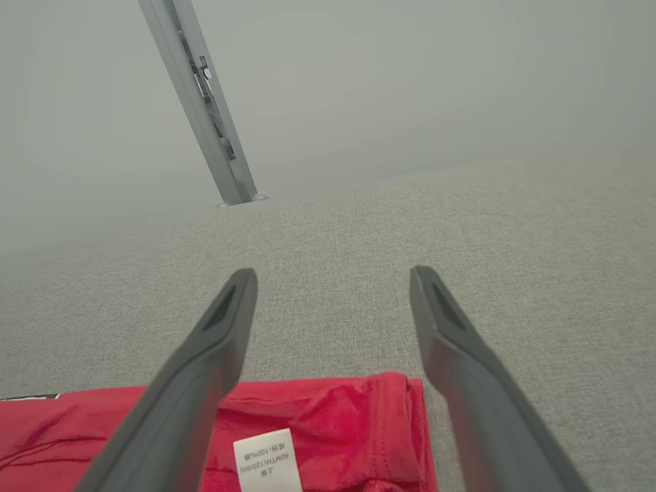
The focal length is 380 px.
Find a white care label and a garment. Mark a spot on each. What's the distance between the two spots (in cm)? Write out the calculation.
White care label: at (265, 450), depth ≈ 16.5 cm
Garment: at (22, 444), depth ≈ 20.3 cm
Gap in the image plane ≈ 14.2 cm
Depth gap = 20.3 - 16.5 = 3.8 cm
Distance = sqrt(gap in the image plane^2 + depth gap^2) = sqrt(14.2^2 + 3.8^2) = 14.7 cm
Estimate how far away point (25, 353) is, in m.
0.292
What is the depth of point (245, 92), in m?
0.651
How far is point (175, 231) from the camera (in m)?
0.422
